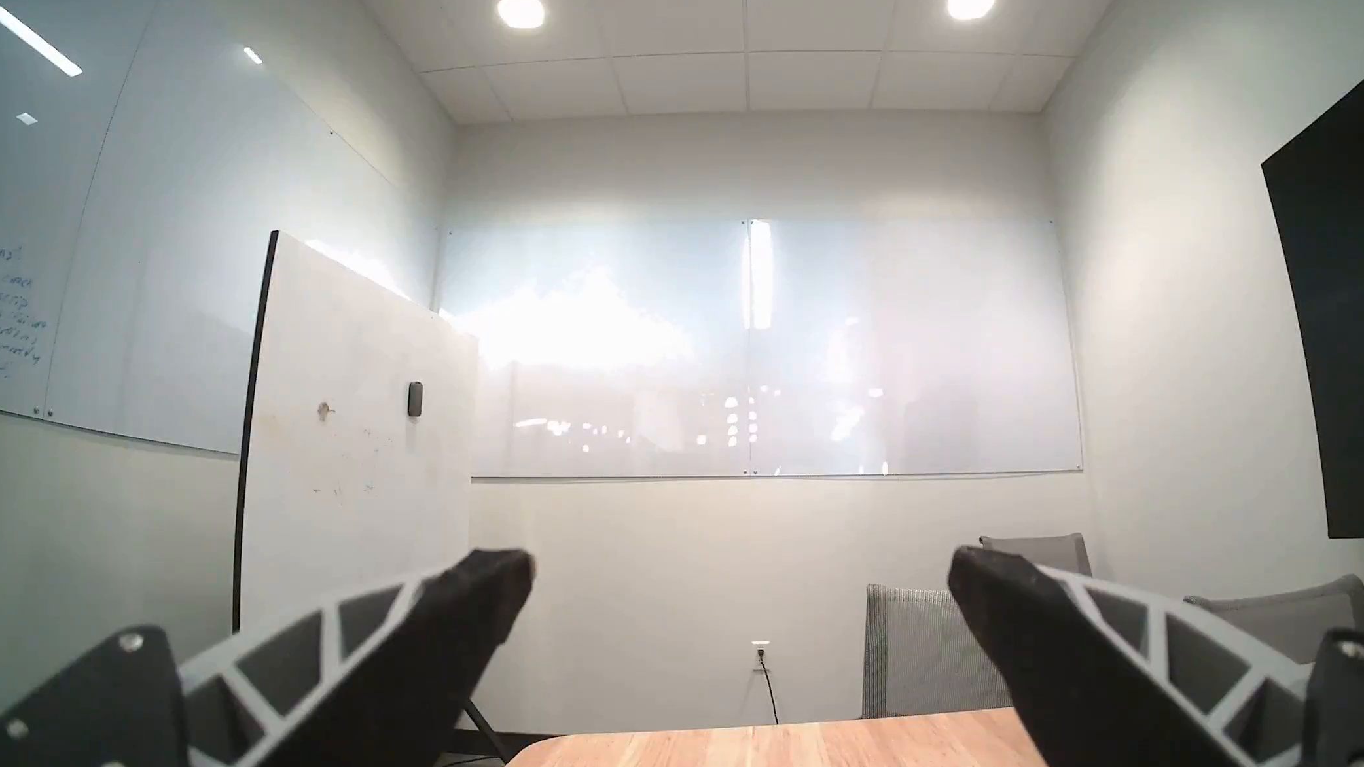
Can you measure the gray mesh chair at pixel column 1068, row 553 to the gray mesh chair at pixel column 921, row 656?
About 67.3 in
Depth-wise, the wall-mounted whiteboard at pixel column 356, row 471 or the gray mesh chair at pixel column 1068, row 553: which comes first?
The wall-mounted whiteboard
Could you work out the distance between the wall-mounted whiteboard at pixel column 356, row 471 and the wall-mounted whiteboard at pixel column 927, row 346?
About 92.6 in
